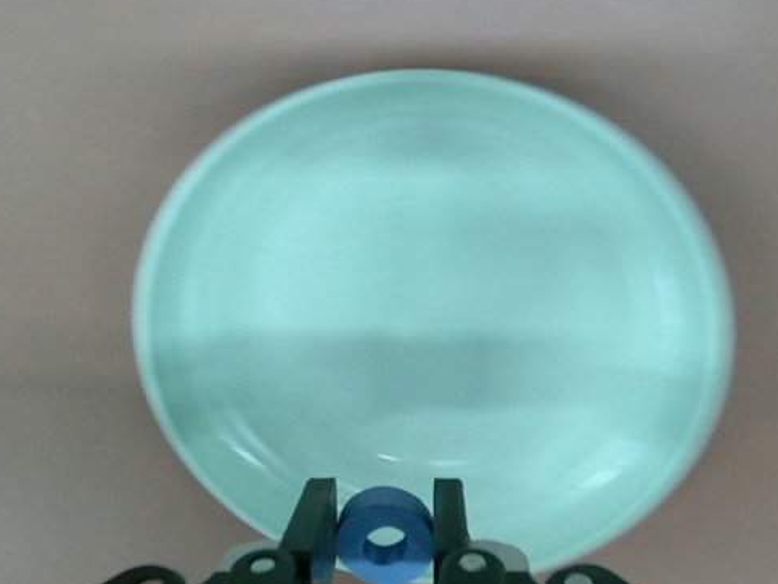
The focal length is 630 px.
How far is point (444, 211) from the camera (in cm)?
21.0
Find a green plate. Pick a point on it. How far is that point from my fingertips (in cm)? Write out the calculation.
Where the fingertips would meet: pixel (382, 514), depth ≈ 16.4 cm
Green plate: pixel (418, 275), depth ≈ 22.0 cm
Ahead = object depth - fingertip depth = 22.0 - 16.4 = 5.6 cm
Right of the fingertips ≈ 0.9 cm
Down from the fingertips ≈ -6.3 cm
Distance = √(ahead² + right² + down²) = √(5.6² + 0.9² + (-6.3)²) = 8.5 cm
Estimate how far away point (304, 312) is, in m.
0.228
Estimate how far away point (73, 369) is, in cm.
25.1
